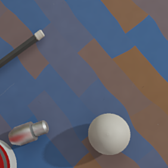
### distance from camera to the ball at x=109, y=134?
0.183 m

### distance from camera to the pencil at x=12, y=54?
0.237 m

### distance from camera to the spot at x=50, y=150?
0.220 m

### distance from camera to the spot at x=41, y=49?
0.242 m

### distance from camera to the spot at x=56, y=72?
0.235 m

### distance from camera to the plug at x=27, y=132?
0.208 m

